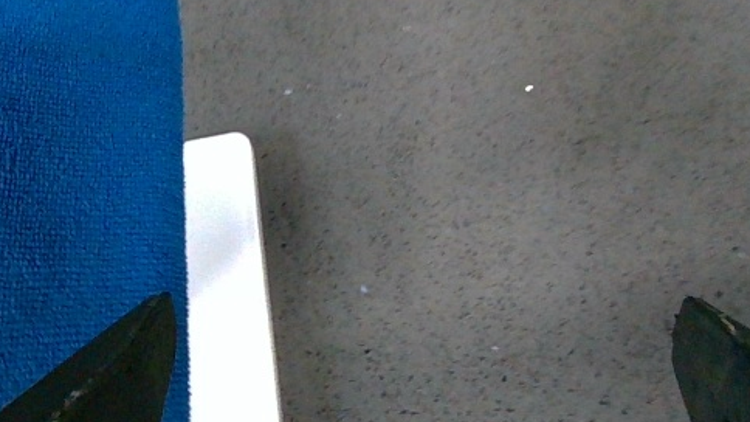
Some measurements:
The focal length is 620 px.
I need to know whether the blue fuzzy towel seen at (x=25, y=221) is less than 20 cm from the hand's fingertips.
A. Yes
B. No
Answer: A
